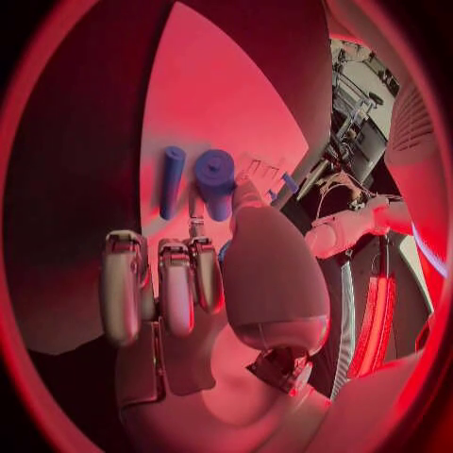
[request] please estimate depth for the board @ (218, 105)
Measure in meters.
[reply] about 0.078 m
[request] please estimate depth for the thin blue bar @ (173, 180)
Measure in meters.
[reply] about 0.080 m
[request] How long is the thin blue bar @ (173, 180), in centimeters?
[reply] about 4.8 cm
